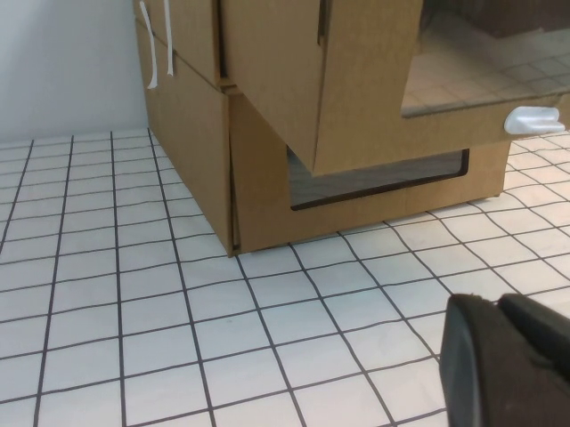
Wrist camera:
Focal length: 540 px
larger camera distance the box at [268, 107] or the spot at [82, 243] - The spot at [82, 243]
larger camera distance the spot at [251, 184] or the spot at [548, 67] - The spot at [251, 184]
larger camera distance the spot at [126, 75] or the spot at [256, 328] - The spot at [126, 75]
